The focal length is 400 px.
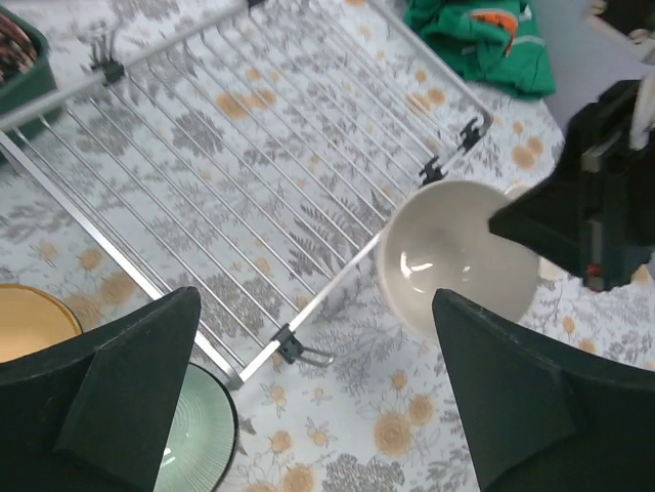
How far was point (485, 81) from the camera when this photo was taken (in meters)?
0.630

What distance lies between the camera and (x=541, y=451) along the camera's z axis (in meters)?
0.079

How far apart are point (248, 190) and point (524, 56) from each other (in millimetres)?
479

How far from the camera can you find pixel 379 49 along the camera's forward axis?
0.586 m

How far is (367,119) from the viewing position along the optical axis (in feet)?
1.762

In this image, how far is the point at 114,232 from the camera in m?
0.391

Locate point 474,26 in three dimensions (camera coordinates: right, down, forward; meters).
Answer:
(0.210, -0.303, 0.539)

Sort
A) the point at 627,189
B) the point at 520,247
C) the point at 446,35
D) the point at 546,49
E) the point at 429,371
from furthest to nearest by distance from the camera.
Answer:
the point at 546,49 > the point at 446,35 > the point at 429,371 > the point at 520,247 > the point at 627,189

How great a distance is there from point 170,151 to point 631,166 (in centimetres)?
40.8

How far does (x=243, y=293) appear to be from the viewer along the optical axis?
1.356 feet

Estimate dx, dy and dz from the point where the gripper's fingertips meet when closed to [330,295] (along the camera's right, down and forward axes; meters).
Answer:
(0.013, 0.032, 0.291)

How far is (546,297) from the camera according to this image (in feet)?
1.722

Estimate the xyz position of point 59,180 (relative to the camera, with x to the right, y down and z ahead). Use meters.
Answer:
(-0.260, -0.069, 0.397)

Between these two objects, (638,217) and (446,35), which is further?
(446,35)

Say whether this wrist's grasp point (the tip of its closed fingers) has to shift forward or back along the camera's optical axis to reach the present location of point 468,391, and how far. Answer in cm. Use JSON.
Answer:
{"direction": "back", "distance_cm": 3.2}

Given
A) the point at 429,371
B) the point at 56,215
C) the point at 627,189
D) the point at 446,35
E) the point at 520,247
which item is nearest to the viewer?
the point at 627,189

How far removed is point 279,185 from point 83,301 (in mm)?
234

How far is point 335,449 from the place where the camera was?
389mm

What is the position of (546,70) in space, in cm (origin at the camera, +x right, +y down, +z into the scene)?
(35.3, -27.9, 61.9)

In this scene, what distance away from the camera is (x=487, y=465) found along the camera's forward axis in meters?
0.104

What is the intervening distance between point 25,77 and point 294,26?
1.133 feet

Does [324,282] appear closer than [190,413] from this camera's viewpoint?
No

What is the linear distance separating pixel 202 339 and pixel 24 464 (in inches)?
9.30

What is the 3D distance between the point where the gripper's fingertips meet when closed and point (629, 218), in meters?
0.172

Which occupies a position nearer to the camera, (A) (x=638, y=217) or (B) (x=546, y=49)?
(A) (x=638, y=217)

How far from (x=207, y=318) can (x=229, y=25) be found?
38.5 centimetres

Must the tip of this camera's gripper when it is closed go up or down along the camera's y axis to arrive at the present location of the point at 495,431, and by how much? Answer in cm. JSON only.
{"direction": "down", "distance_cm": 2.7}
